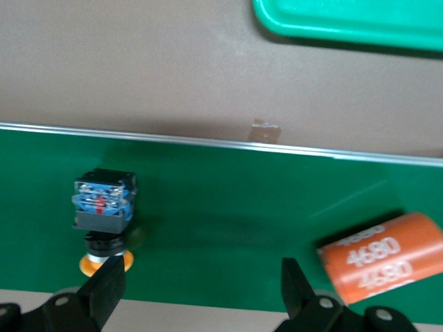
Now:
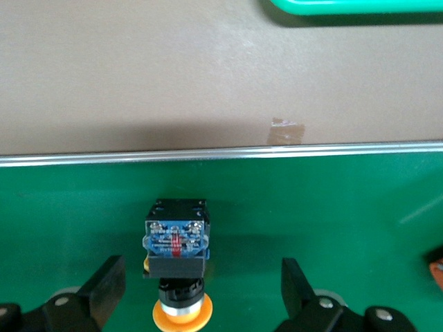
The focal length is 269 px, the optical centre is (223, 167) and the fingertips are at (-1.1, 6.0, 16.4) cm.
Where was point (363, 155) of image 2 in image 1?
[318, 157]
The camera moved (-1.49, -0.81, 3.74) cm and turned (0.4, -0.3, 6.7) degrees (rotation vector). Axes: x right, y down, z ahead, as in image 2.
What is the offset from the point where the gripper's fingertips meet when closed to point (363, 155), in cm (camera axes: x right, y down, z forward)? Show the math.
Match in image 1: (318, 157)
Lens distortion: small
Without the rotation = (318, 157) rotated by (-0.4, 0.3, -6.7) degrees = (318, 148)
Shift in x = 318 - 363 = -45 px
Pixels from centre = 318 - 223 = 95 px
Depth = (focal length * move right - pixels from centre * move ahead) / shift = (269 * (-1.49) - 95 * 3.74) / (-45) = (-400.81 - 355.3) / (-45) = -756.11 / (-45) = 16.8 cm
Right of the camera = (x - centre x) * depth / focal length = (363 - 223) * 16.8 / 269 = 8.7 cm
Down from the camera = (y - centre y) * depth / focal length = (155 - 167) * 16.8 / 269 = -0.7 cm
Offset = (right, down, depth) - fingertips = (8.7, -0.7, 16.8) - (-1.1, 6.0, 16.4) = (9.8, -6.7, 0.4) cm
Between the fingers? no
